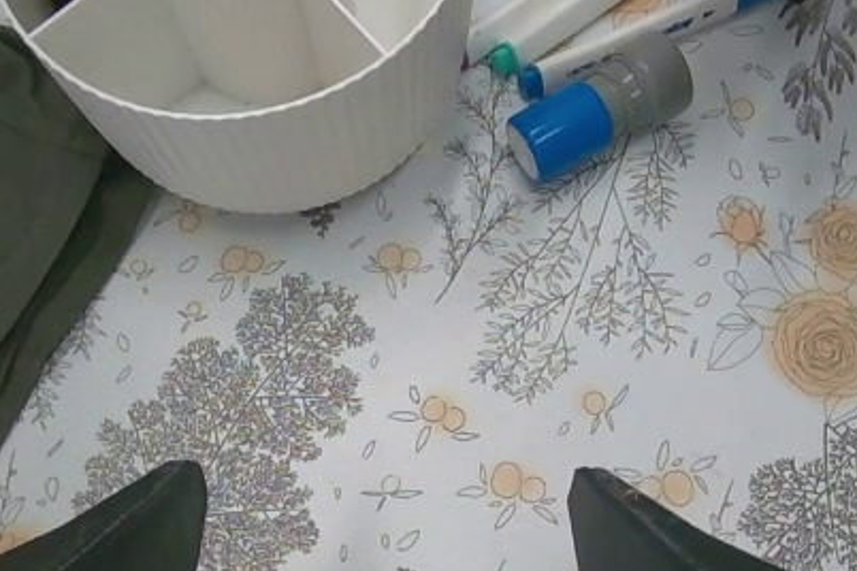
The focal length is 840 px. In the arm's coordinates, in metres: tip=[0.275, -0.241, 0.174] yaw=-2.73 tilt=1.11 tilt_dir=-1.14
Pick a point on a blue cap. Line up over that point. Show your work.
Blue cap: pixel (563, 128)
Spot straight below the gripper: (404, 532)
Gap right in the image ≈ 0.058 m
Gap up in the image ≈ 0.142 m
Image right, in the arm's axes = (cos(yaw), sin(yaw)) = (cos(-2.73), sin(-2.73)) = (-0.916, -0.400)
Image up, in the arm's axes = (-sin(yaw), cos(yaw)) = (0.400, -0.916)
Move = gap right × image right + gap up × image up = 0.058 × (-0.916, -0.400) + 0.142 × (0.400, -0.916) = (0.004, -0.153) m
Target = tip + move = (0.275, -0.241) + (0.004, -0.153) = (0.279, -0.394) m
Length of the move = √(0.004² + (-0.153)²) = 0.153 m
Already lined up (within 0.02 m)? 0.153 ≥ 0.02, so no
